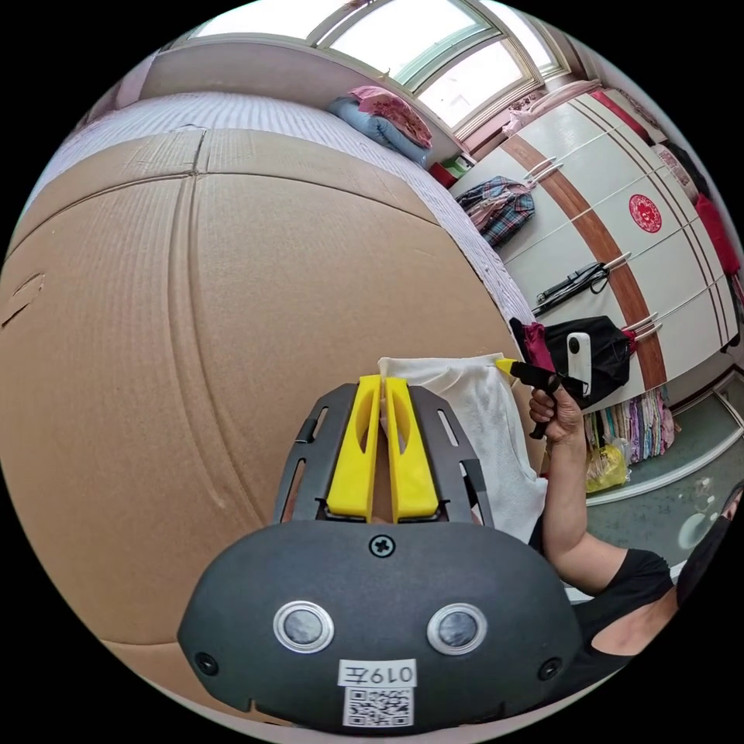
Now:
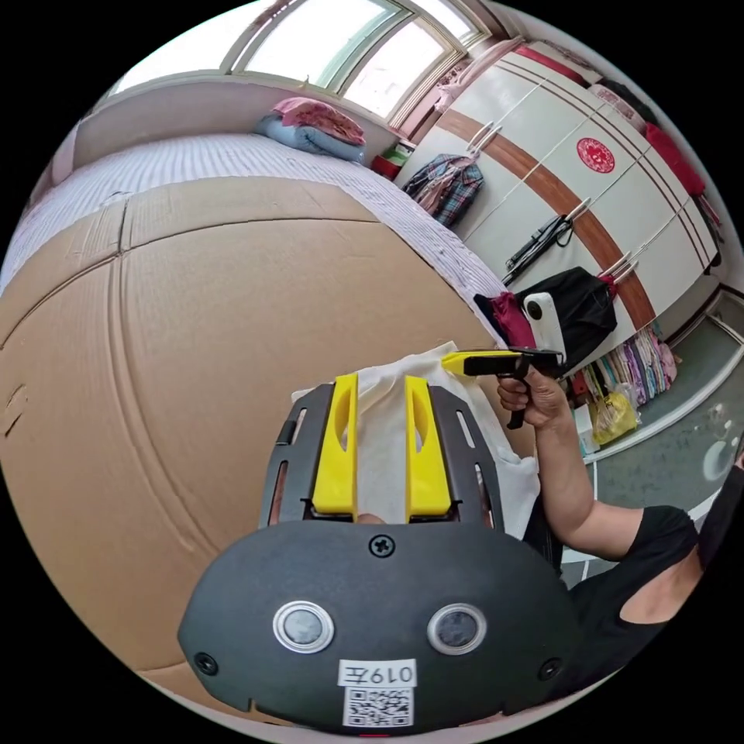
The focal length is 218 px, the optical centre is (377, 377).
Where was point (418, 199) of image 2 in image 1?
[469, 214]
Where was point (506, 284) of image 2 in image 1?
[535, 315]
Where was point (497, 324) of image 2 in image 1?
[525, 350]
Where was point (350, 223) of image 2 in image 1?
[417, 219]
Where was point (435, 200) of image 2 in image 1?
[484, 219]
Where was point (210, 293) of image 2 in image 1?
[291, 238]
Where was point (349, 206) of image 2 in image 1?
[415, 203]
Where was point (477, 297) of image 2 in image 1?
[512, 321]
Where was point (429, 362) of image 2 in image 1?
[480, 365]
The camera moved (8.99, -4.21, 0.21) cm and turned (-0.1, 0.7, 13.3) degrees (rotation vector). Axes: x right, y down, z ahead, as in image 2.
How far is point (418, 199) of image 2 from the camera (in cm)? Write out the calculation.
Match in image 1: (469, 214)
Lens distortion: too large to triangulate
Depth by eye ≈ 189.8 cm
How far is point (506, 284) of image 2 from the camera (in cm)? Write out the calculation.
Match in image 1: (535, 315)
Lens distortion: too large to triangulate
Depth by eye ≈ 198.2 cm
